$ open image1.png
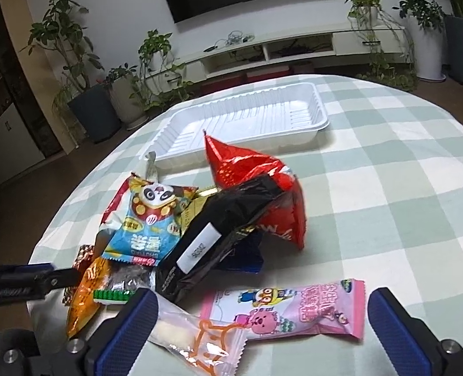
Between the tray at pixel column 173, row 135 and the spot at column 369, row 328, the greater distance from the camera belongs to the tray at pixel column 173, row 135.
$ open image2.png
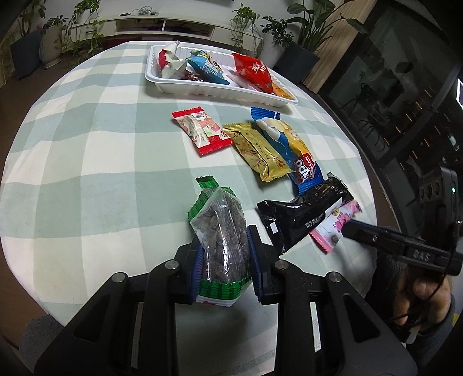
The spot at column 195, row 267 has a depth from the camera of 3.0 inches.
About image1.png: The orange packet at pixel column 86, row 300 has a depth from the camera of 8.3 inches.
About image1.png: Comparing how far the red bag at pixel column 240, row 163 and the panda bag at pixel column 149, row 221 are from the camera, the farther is the panda bag.
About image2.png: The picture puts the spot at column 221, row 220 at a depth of 3.8 inches.
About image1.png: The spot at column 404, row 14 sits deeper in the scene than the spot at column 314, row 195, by 42.2 inches.
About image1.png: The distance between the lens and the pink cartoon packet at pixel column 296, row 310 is 5.8 inches.
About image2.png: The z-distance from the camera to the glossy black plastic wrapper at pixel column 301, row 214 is 6.2 inches.
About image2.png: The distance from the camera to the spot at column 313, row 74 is 75.5 inches.
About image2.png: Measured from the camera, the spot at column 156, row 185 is 5.8 inches away.
